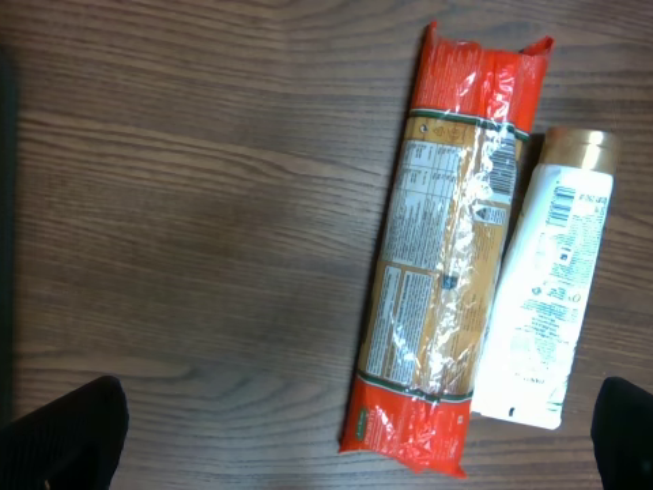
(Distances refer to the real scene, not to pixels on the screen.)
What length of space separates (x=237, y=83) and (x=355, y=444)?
264 mm

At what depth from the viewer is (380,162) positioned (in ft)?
1.031

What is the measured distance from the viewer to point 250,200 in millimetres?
317

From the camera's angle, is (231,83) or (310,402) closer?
(231,83)

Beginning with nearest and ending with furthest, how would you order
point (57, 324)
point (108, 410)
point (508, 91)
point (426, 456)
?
point (108, 410)
point (508, 91)
point (426, 456)
point (57, 324)

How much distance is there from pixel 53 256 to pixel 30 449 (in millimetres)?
294

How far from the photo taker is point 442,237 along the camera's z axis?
28.1 centimetres

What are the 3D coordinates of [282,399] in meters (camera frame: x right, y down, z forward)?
(-0.032, 0.115, 0.331)

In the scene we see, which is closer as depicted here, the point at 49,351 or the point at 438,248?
the point at 438,248

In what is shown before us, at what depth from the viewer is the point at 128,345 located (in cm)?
32.7

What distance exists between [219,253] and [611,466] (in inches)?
10.77

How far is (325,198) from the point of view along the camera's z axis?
0.317 metres

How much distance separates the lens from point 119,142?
0.314 metres

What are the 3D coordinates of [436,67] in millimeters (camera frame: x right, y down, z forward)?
(71, -114, 281)

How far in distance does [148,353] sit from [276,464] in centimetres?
12.7

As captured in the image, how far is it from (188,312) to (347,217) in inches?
5.28

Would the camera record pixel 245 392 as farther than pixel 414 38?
Yes

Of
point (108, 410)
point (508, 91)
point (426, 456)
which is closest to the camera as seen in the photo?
point (108, 410)

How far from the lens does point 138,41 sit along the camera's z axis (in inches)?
12.12

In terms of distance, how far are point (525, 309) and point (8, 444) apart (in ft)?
0.974

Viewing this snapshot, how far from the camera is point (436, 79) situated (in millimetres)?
280

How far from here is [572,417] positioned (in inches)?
13.04

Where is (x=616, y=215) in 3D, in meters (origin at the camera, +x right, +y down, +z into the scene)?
(0.218, -0.022, 0.317)
